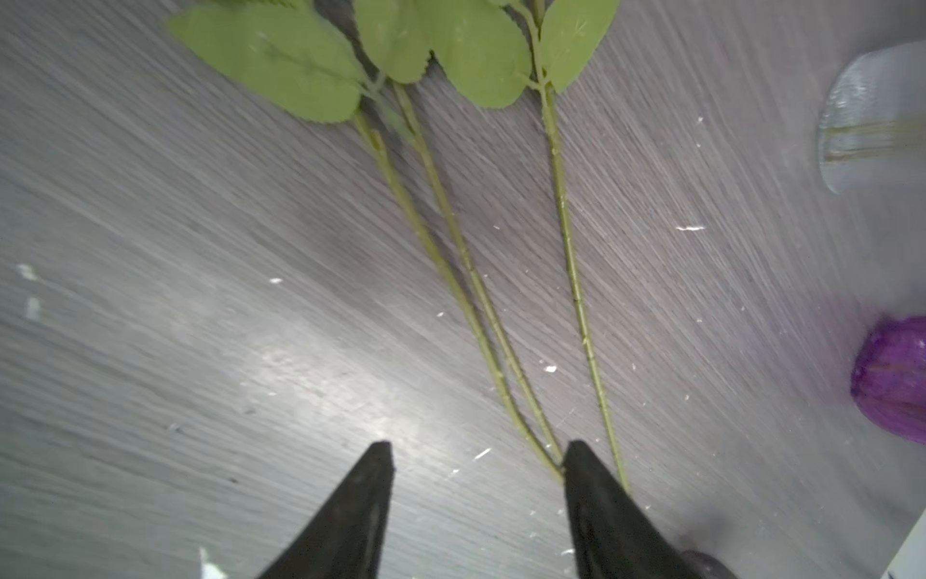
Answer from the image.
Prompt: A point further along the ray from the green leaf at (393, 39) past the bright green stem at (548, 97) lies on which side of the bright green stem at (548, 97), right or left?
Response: right

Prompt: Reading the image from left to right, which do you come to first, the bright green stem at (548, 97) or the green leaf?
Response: the green leaf

